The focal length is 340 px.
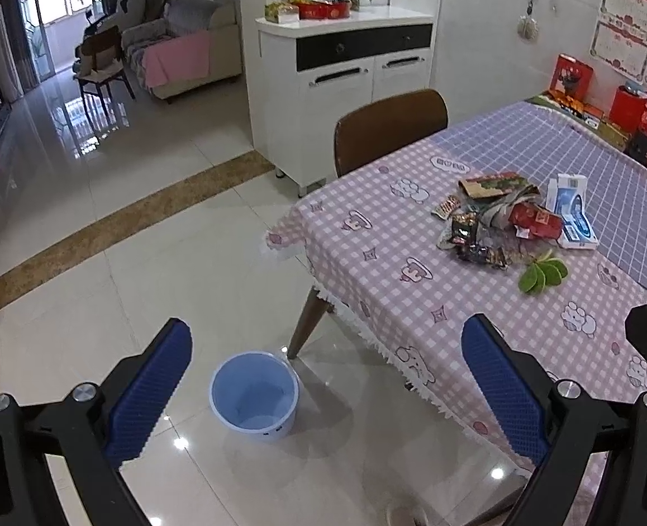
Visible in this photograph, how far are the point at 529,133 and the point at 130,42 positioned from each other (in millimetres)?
4194

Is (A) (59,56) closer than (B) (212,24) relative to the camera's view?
No

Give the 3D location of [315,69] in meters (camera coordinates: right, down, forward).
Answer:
(-0.035, -0.793, 1.260)

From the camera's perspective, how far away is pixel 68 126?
8.123 ft

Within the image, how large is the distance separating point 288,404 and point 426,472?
1.657 ft

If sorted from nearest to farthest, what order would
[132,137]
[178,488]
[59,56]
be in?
[178,488], [132,137], [59,56]

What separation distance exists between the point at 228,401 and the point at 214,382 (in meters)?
0.118

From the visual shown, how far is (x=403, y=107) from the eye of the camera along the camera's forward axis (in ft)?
2.730

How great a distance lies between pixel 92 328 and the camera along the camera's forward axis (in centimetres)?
122.4

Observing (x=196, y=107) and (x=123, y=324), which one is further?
(x=196, y=107)

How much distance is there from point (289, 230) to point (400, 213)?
0.764 ft

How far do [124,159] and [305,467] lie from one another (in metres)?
2.185

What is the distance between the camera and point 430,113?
884mm

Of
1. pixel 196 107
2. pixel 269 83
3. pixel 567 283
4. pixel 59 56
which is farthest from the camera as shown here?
pixel 59 56

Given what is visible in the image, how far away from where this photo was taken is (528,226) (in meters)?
0.576

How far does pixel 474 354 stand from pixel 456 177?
697mm

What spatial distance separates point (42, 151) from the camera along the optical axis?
222.4 cm

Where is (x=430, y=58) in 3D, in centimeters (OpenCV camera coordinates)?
(60.0, -111.8, 160.7)

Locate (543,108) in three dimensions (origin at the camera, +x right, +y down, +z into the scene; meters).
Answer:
(0.832, -0.553, 1.003)

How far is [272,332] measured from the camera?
1276mm

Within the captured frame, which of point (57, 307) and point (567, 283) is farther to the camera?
point (57, 307)

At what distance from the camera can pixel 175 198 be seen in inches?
69.85

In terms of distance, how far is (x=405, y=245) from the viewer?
0.589 m
